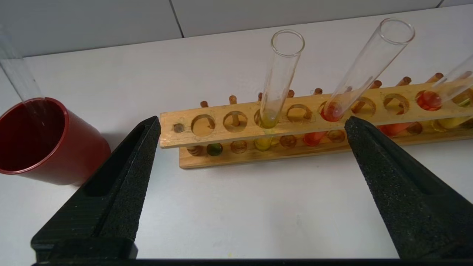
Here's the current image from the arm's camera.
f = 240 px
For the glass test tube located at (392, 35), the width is 1.8 centimetres.
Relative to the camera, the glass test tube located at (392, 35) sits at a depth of 13.6 centimetres.
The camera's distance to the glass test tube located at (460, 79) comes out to 19.8 centimetres.
